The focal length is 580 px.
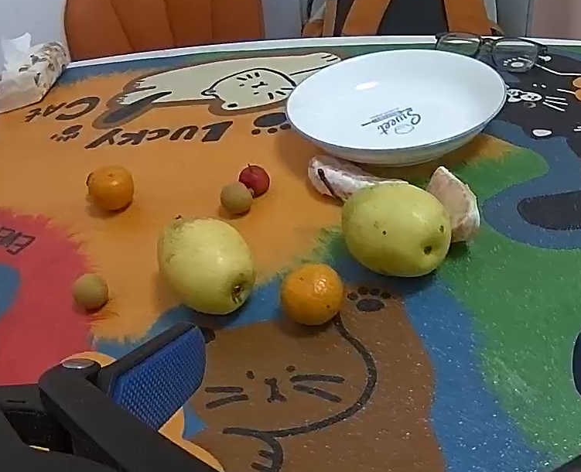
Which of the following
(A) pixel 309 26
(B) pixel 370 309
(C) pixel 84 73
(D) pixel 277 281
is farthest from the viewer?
(A) pixel 309 26

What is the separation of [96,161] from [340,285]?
0.372m

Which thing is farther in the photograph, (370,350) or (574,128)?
(574,128)

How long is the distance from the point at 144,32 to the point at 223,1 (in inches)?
8.41

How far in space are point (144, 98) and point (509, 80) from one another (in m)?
0.455

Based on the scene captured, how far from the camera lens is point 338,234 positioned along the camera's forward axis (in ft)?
1.436

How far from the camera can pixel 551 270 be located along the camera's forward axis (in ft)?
1.182

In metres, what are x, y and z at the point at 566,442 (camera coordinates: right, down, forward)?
(0.140, 0.113, 0.265)

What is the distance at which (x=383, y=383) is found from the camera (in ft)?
1.070

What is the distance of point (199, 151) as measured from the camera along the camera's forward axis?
0.584m

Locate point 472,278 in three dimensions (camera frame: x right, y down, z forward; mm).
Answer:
(121, 29, 374)

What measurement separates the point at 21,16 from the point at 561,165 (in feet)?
3.744

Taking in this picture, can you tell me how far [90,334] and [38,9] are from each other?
3.385 feet

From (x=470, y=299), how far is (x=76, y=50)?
119.7 cm

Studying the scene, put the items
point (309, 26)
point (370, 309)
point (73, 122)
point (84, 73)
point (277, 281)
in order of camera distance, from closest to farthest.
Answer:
point (370, 309)
point (277, 281)
point (73, 122)
point (84, 73)
point (309, 26)

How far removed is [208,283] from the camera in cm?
36.4

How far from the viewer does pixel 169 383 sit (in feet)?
0.380

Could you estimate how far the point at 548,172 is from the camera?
444 mm

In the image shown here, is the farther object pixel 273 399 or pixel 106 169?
pixel 106 169

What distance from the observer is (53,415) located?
85 millimetres

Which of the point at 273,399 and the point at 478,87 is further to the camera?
the point at 478,87

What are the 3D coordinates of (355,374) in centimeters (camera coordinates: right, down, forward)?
(3.7, 8.2, 33.6)

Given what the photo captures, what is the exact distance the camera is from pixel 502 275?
369 mm
